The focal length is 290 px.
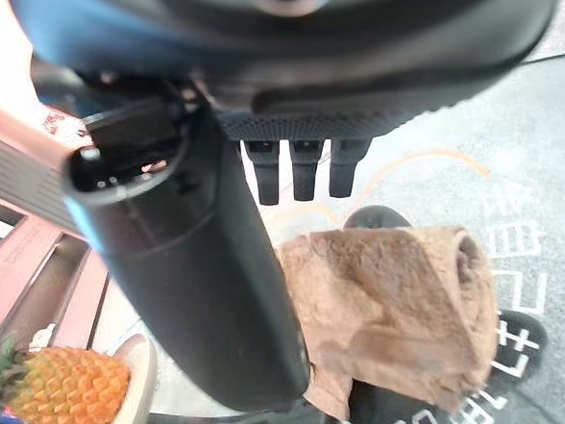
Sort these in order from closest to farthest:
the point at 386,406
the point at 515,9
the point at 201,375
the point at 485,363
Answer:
the point at 515,9 < the point at 201,375 < the point at 485,363 < the point at 386,406

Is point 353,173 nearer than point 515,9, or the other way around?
point 515,9

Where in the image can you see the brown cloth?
(395,308)

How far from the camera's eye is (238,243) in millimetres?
59

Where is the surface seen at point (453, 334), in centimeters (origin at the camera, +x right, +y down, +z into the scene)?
(6.2, 4.4, 10.5)

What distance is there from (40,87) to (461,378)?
5.87 inches

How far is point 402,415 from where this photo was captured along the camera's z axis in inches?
5.76

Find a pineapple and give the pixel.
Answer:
(54, 388)

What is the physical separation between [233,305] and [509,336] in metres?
0.147

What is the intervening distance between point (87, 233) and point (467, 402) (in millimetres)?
170

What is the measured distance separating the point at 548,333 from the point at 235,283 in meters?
0.154

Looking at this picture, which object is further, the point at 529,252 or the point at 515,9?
the point at 529,252

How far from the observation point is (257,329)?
0.068 m

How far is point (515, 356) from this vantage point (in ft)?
0.434

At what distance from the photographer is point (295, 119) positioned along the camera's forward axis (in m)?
0.067

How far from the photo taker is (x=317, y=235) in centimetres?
14.5

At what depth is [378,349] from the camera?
12.0 centimetres

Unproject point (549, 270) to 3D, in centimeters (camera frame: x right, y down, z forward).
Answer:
(13.3, 2.9, 14.4)

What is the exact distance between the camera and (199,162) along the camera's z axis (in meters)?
0.051
